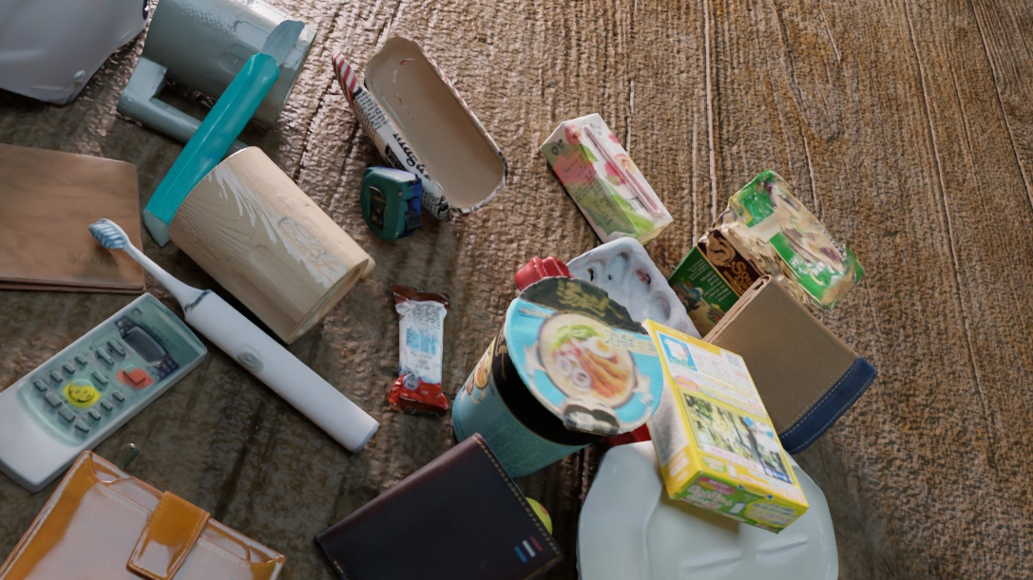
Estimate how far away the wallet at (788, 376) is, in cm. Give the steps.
Endpoints: (731, 308), (840, 417)
Actual size ≈ 11.6 cm
Apparent size = sqrt((840 - 731)^2 + (417 - 308)^2) = 154 px
Focal length ≈ 870 px
Depth = focal length * actual size / apparent size = 870 * 11.6 / 154 = 65.5 cm
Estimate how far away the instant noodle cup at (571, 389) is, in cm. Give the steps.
Endpoints: (623, 306), (505, 472)
Actual size ≈ 13.4 cm
Apparent size = sqrt((623 - 505)^2 + (472 - 306)^2) = 204 px
Depth = focal length * actual size / apparent size = 870 * 13.4 / 204 = 57.1 cm
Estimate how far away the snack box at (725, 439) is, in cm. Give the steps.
Endpoints: (665, 326), (746, 523)
Actual size ≈ 14.0 cm
Apparent size = sqrt((746 - 665)^2 + (523 - 326)^2) = 213 px
Depth = focal length * actual size / apparent size = 870 * 14.0 / 213 = 57.2 cm
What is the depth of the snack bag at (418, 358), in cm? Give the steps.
Endpoints: (422, 291), (418, 414)
Actual size ≈ 8.7 cm
Apparent size = sqrt((422 - 418)^2 + (414 - 291)^2) = 123 px
Depth = focal length * actual size / apparent size = 870 * 8.7 / 123 = 61.5 cm
